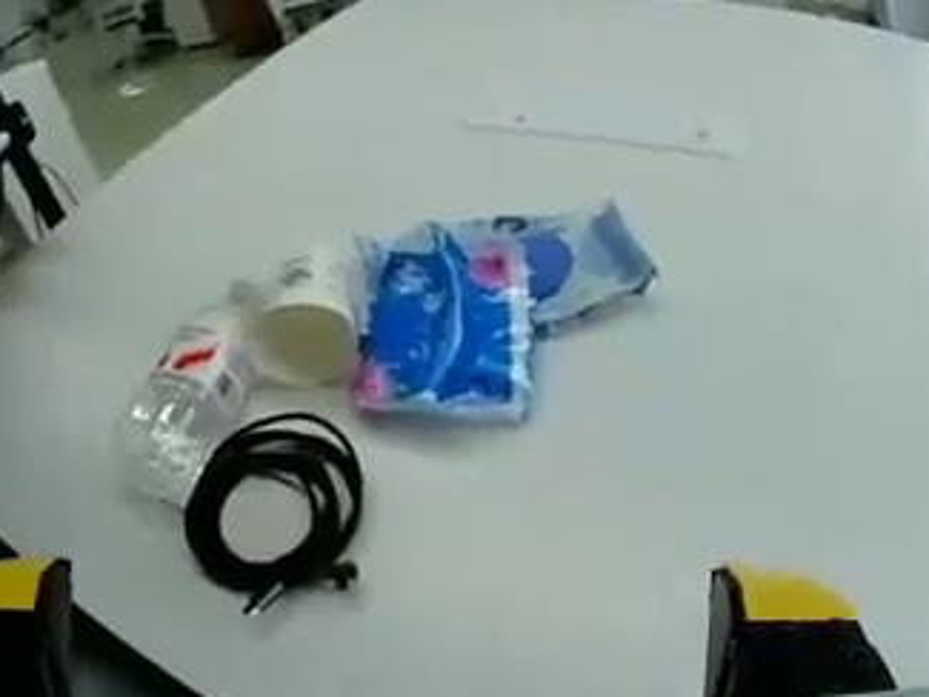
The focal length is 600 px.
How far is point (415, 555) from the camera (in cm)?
29.9
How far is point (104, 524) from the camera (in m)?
0.347
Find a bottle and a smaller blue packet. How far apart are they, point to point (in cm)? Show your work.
Bottle: at (187, 409), depth ~ 35.6 cm
Smaller blue packet: at (447, 352), depth ~ 35.8 cm
Difference in the image plane ~ 16.4 cm
Depth difference = 35.8 - 35.6 = 0.2 cm
Straight-line distance = sqrt(difference in the image plane**2 + depth difference**2) = sqrt(16.4**2 + 0.2**2) = 16.4 cm
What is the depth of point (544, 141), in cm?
58.2
